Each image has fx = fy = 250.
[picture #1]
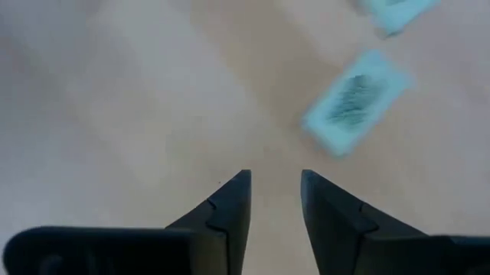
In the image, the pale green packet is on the right.
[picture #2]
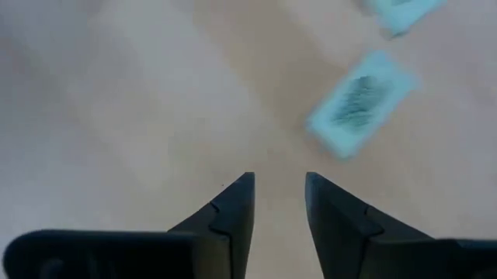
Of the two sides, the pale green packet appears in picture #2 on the right.
